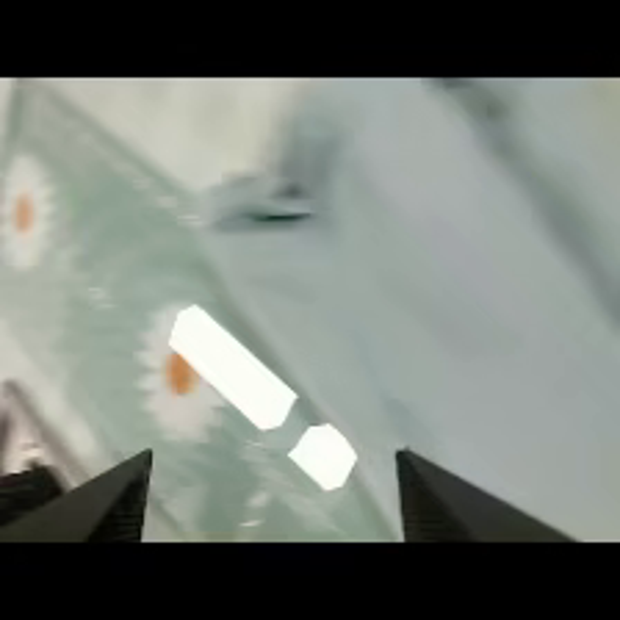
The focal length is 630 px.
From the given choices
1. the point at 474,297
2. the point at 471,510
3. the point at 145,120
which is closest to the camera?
the point at 471,510

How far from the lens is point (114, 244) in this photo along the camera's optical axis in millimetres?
557

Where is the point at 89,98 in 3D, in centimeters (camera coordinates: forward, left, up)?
(54.4, 15.3, 21.1)

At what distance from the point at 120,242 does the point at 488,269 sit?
1.092ft

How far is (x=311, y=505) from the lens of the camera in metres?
0.450

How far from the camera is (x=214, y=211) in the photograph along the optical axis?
457mm

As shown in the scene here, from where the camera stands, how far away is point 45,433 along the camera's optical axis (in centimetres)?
70.1

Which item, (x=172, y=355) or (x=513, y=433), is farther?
(x=172, y=355)

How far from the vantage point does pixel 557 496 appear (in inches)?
13.19

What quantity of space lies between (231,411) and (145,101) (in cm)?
24.8

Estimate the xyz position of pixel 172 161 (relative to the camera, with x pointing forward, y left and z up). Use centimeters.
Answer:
(47.9, 7.3, 13.8)

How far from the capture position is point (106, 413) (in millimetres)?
615

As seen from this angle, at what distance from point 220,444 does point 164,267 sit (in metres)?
0.149

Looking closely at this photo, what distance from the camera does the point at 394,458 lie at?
1.289 feet

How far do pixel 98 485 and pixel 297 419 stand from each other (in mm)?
287

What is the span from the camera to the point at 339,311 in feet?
1.304

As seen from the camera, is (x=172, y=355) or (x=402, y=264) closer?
(x=402, y=264)

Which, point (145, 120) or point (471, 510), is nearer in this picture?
point (471, 510)

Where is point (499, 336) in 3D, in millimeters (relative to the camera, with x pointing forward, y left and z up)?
(333, -121, 4)

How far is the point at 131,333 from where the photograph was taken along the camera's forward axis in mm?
563

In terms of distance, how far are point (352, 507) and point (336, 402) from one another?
0.072 meters

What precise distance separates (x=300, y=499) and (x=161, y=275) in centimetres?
21.0

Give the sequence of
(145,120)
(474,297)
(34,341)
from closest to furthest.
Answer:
(474,297) → (145,120) → (34,341)
